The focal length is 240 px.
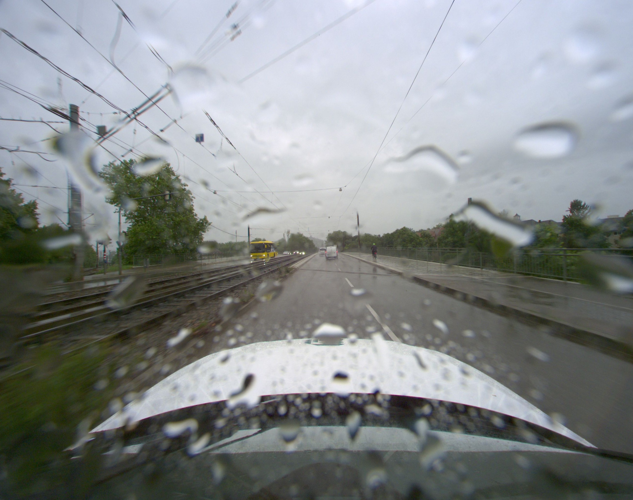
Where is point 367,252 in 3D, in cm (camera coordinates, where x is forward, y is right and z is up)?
(5065, 1006, -77)

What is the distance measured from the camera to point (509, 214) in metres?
12.5

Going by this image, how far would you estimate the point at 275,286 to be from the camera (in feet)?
32.4

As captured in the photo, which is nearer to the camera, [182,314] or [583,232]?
[182,314]

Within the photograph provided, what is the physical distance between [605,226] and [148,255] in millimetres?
100829

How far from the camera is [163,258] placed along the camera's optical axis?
103 feet

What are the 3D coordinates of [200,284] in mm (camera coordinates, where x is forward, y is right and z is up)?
(10786, -5501, -1596)

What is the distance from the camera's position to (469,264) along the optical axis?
48.6 feet

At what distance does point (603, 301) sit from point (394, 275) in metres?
8.32

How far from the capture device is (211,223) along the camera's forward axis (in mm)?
35933

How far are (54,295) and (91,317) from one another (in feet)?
14.5

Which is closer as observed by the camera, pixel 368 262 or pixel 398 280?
pixel 398 280

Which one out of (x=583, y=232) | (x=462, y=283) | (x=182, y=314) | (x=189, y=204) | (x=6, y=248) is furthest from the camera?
(x=583, y=232)

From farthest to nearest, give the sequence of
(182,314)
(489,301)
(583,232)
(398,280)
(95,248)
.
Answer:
(583,232)
(95,248)
(398,280)
(489,301)
(182,314)

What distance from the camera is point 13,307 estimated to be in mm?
6740

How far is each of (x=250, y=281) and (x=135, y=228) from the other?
24.0m

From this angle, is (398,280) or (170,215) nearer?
(398,280)

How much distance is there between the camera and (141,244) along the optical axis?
2996 centimetres

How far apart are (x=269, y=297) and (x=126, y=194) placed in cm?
3362

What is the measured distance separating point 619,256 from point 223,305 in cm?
1168

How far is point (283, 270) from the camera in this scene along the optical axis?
14.3 meters

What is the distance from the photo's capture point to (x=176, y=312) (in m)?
5.62

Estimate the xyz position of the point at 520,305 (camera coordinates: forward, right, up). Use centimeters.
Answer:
(574, 483, -137)
